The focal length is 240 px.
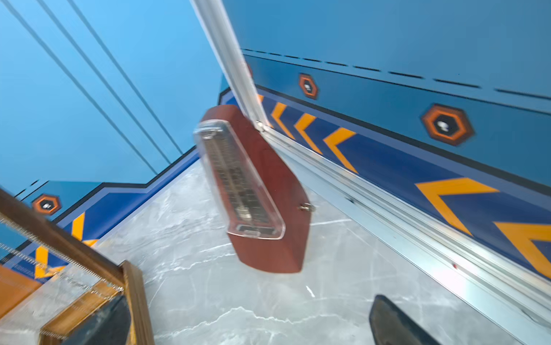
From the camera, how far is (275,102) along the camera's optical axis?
49.7 cm

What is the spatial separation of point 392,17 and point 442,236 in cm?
24.5

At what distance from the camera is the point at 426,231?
12.97 inches

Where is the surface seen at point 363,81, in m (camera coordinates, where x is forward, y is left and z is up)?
(0.282, -0.096, 0.095)

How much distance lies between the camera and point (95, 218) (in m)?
0.494

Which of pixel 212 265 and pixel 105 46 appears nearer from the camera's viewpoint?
pixel 212 265

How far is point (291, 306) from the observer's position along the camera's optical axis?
292 millimetres

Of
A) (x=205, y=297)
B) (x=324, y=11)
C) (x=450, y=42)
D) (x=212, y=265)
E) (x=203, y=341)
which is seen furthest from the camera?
(x=212, y=265)

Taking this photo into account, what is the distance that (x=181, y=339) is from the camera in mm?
304

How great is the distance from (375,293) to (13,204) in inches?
16.03

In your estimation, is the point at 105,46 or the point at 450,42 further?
the point at 105,46

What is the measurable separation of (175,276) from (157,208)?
0.575 ft

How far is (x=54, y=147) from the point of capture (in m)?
0.402

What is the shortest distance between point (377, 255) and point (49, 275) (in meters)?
0.647

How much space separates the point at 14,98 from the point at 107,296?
33.5 cm

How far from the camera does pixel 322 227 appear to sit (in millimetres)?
345

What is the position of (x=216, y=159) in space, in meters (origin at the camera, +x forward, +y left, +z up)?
(0.230, 0.058, 0.012)

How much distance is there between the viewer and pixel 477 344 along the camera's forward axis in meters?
0.233

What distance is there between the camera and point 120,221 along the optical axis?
0.531m

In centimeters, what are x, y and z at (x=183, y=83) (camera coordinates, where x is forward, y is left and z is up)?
(50.0, 19.9, 17.7)

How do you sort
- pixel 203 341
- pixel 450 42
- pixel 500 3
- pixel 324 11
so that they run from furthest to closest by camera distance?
pixel 203 341 > pixel 324 11 > pixel 450 42 > pixel 500 3

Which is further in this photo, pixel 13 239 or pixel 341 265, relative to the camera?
pixel 13 239

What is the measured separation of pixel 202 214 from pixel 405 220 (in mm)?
319
